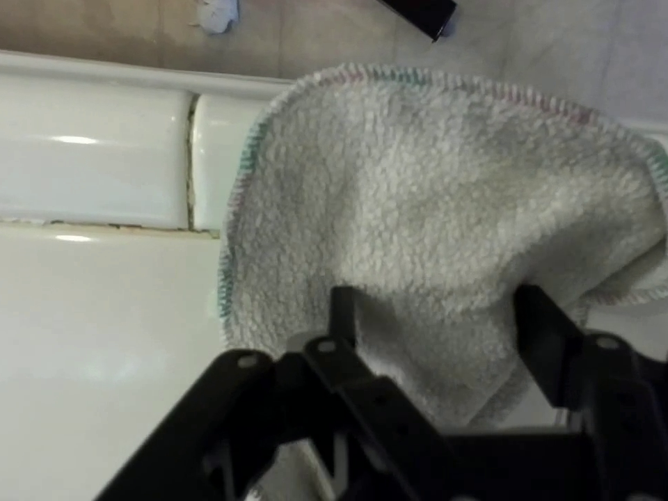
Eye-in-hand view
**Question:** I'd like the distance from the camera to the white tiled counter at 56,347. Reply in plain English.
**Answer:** It's roughly 6.8 inches from the lens.

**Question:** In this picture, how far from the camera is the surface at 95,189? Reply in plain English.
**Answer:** Roughly 6.3 inches.

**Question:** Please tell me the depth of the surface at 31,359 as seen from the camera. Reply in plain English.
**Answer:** It's roughly 6.8 inches from the lens.

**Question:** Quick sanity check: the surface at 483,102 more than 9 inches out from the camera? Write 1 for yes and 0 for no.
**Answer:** 0

